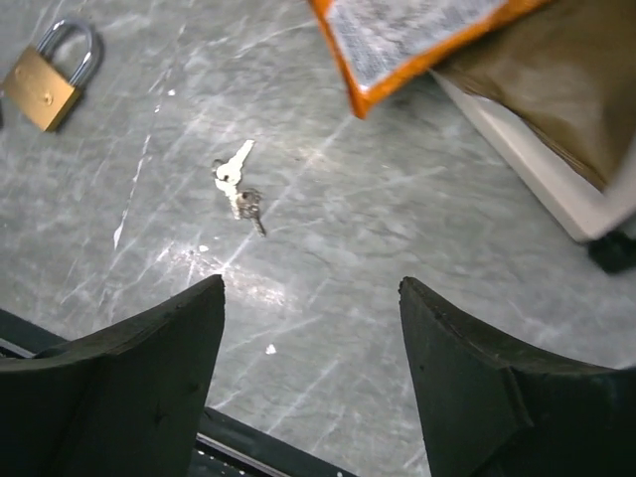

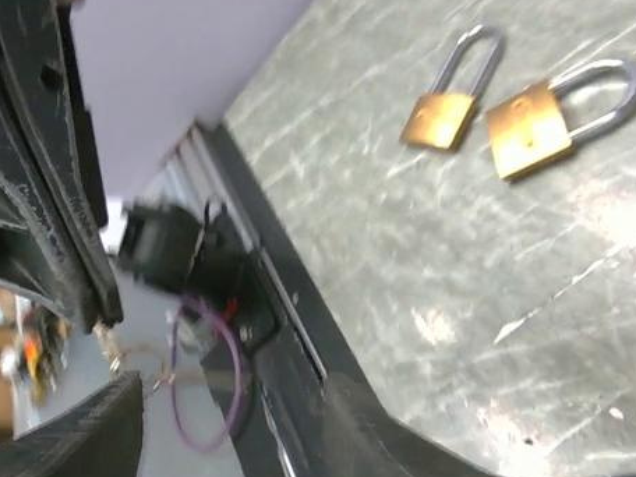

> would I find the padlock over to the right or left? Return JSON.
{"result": "right"}
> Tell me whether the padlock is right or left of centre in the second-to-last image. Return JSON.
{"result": "left"}
